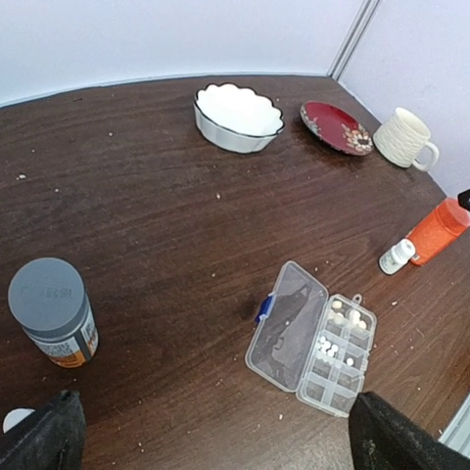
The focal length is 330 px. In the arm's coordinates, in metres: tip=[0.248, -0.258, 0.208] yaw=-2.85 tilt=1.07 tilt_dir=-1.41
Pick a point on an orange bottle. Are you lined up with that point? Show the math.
Orange bottle: at (446, 222)
Spot straight below the gripper: (160, 436)
Gap right in the image ≈ 0.342 m
Gap up in the image ≈ 0.235 m
Image right, in the arm's axes = (cos(yaw), sin(yaw)) = (cos(-2.85), sin(-2.85)) = (-0.958, -0.287)
Image up, in the arm's axes = (-sin(yaw), cos(yaw)) = (0.287, -0.958)
Move = gap right * image right + gap up * image up = 0.342 * (-0.958, -0.287) + 0.235 * (0.287, -0.958) = (-0.260, -0.323) m
Target = tip + move = (0.248, -0.258) + (-0.260, -0.323) = (-0.012, -0.581) m
Length of the move = sqrt((-0.260)^2 + (-0.323)^2) = 0.415 m
Lined up (within 0.02 m)? 0.415 >= 0.02, so no
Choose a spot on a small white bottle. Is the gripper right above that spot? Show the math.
Small white bottle: at (394, 259)
Spot straight below the gripper: (160, 436)
Gap right in the image ≈ 0.281 m
Gap up in the image ≈ 0.207 m
Image right, in the arm's axes = (cos(yaw), sin(yaw)) = (cos(-2.85), sin(-2.85)) = (-0.958, -0.287)
Image up, in the arm's axes = (-sin(yaw), cos(yaw)) = (0.287, -0.958)
Move = gap right * image right + gap up * image up = 0.281 * (-0.958, -0.287) + 0.207 * (0.287, -0.958) = (-0.210, -0.279) m
Target = tip + move = (0.248, -0.258) + (-0.210, -0.279) = (0.038, -0.537) m
Length of the move = sqrt((-0.210)^2 + (-0.279)^2) = 0.349 m
Lined up (within 0.02 m)? 0.349 >= 0.02, so no
